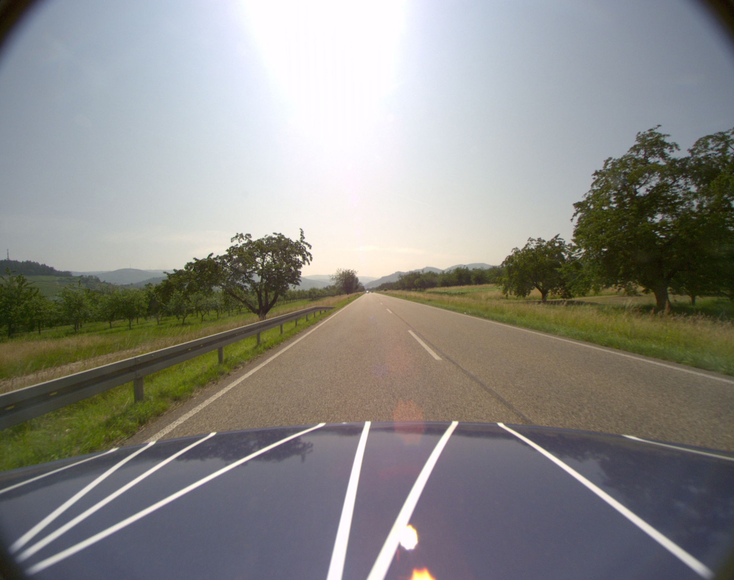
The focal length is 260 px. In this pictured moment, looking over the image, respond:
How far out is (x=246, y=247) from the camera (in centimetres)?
1805

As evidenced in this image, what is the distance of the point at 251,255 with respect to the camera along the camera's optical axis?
17173mm

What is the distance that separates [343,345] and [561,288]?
29.9 m

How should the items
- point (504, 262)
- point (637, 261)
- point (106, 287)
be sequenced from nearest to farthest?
point (637, 261) → point (504, 262) → point (106, 287)

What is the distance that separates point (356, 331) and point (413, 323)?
10.6ft

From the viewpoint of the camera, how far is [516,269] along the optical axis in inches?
1200

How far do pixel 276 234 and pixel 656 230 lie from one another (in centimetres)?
2429

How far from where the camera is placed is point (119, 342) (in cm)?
1889

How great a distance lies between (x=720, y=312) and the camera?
48.8ft

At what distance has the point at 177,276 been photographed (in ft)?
57.6

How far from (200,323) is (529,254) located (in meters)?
38.6

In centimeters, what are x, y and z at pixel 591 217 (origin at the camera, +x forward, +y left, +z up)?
(1963, -1696, 573)

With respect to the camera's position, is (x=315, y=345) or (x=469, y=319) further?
(x=469, y=319)

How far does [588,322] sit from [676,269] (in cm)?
1386

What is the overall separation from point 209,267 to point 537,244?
32851mm

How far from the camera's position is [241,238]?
19516mm

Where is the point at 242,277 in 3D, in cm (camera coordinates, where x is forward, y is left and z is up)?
(1530, 748, 93)

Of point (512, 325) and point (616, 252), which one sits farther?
point (616, 252)

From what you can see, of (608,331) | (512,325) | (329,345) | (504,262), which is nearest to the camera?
(329,345)

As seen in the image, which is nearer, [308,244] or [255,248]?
[255,248]

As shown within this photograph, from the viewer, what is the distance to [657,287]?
16.3 metres

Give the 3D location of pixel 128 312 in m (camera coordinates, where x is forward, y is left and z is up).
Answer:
(27.41, 25.47, -2.10)

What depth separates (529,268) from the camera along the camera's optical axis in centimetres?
2919
